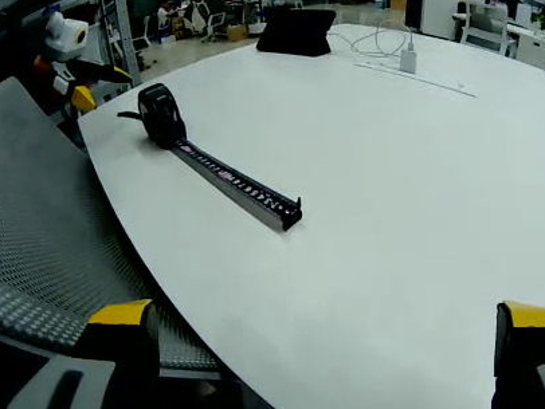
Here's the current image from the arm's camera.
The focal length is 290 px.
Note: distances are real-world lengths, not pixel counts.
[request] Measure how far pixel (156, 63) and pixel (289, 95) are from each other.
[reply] 426.4 cm
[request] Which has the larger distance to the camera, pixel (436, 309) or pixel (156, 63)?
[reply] Pixel (156, 63)
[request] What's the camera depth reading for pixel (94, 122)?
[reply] 53.7 cm
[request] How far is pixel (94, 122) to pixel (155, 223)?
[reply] 42.5 cm
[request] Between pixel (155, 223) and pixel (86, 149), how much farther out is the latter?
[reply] 16.9 cm
